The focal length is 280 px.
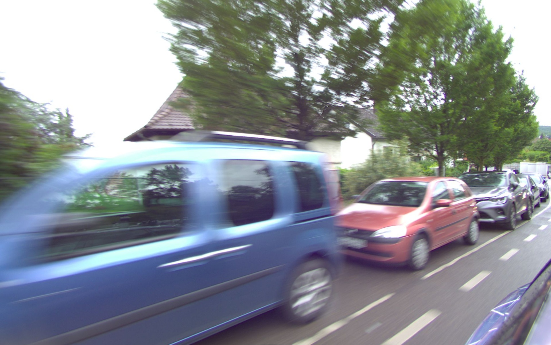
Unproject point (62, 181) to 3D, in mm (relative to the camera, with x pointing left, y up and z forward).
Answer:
(1245, -69, 1693)

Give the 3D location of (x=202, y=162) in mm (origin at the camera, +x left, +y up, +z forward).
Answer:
(560, 56, 2307)

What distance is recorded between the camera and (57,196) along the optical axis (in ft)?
5.46

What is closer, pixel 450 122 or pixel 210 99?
pixel 210 99

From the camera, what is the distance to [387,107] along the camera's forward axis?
1169 cm

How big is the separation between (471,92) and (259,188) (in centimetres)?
1067

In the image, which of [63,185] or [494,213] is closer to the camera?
[63,185]

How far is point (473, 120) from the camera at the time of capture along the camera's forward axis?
12580 mm

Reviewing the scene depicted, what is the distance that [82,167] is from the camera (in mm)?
1769

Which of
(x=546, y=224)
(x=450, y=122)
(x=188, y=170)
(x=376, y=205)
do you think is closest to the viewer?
(x=188, y=170)

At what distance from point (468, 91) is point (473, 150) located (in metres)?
11.0

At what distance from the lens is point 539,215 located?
9.78 metres

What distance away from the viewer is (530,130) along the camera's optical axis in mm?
21229

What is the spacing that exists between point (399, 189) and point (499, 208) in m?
3.25

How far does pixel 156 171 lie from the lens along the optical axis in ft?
6.90

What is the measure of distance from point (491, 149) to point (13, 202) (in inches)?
924

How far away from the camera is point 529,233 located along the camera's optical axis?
22.8ft

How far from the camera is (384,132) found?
1256 centimetres

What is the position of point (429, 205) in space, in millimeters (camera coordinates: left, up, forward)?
(-2640, -582, 4765)

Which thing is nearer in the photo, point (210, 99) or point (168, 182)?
point (168, 182)

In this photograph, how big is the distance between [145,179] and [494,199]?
8.67m

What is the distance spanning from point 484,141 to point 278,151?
18666mm

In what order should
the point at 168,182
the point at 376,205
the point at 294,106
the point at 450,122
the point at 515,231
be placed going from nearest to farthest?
the point at 168,182, the point at 376,205, the point at 294,106, the point at 515,231, the point at 450,122
